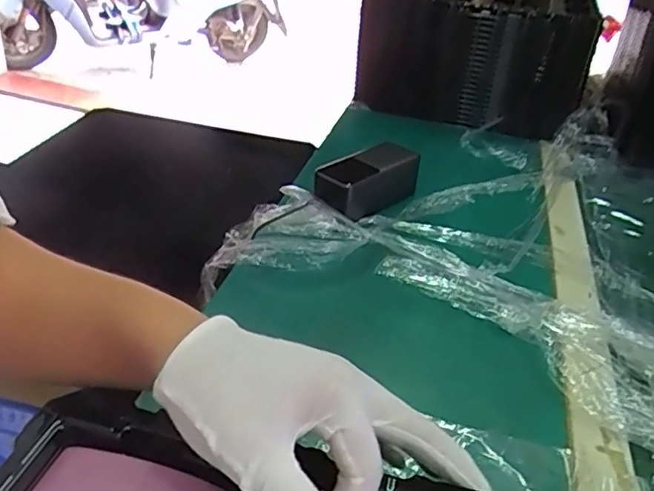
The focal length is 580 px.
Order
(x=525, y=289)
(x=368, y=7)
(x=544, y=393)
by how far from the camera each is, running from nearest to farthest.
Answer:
(x=544, y=393), (x=525, y=289), (x=368, y=7)

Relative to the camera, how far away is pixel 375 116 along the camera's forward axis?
3.115ft

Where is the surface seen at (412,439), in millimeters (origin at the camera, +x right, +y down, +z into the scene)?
(41, 94, 283)

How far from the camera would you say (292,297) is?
1.819 feet

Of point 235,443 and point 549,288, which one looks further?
point 549,288

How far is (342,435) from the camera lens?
25.3 centimetres

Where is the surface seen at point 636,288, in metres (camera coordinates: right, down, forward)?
(0.307, 0.043, 0.580)

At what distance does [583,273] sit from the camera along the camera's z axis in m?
0.598

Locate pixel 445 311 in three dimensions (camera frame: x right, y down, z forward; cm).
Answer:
(10.8, 6.0, 53.5)

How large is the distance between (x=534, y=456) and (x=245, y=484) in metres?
0.229

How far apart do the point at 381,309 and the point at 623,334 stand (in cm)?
20.6

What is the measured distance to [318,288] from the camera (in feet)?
1.825

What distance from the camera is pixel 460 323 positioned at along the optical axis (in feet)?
1.715

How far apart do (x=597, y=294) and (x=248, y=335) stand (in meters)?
0.405

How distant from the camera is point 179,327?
28.3 centimetres

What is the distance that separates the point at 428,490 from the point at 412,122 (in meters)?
0.690

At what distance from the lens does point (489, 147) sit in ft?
2.498

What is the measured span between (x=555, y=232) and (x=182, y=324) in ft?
1.660

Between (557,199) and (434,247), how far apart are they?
23.4cm

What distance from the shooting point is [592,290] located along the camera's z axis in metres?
0.565

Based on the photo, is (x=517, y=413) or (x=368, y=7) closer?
(x=517, y=413)

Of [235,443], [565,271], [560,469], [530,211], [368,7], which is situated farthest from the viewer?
[368,7]

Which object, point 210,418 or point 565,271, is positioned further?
point 565,271
